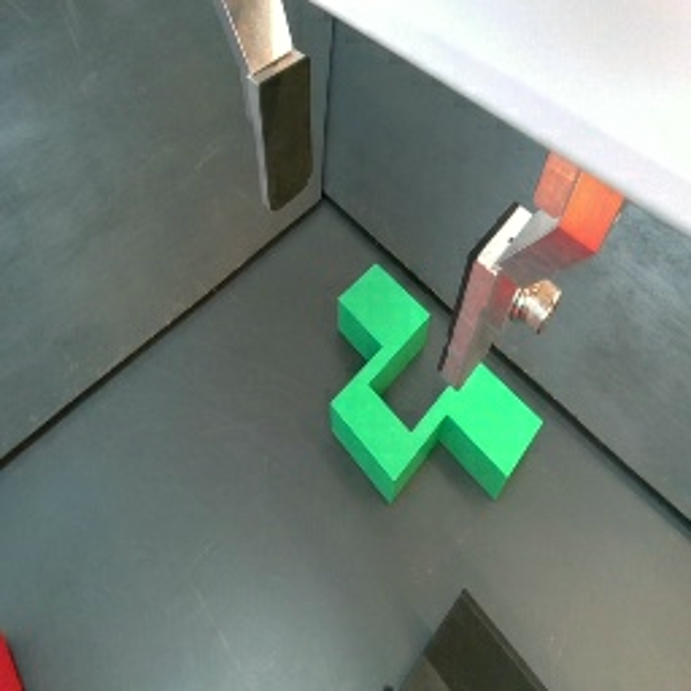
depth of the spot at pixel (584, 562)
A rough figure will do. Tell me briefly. Close to 28 cm.
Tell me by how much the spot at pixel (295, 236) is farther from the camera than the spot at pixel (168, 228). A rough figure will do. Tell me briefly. 6 cm more distance.
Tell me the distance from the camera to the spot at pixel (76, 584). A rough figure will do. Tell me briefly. Looks like 27 cm.
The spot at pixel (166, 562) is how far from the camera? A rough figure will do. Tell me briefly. 28 cm.
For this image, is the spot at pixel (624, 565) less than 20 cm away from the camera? No
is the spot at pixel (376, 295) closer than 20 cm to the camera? No
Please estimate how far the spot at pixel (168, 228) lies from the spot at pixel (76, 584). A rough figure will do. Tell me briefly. ~21 cm
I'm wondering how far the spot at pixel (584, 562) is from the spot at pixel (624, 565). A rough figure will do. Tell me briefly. roughly 3 cm
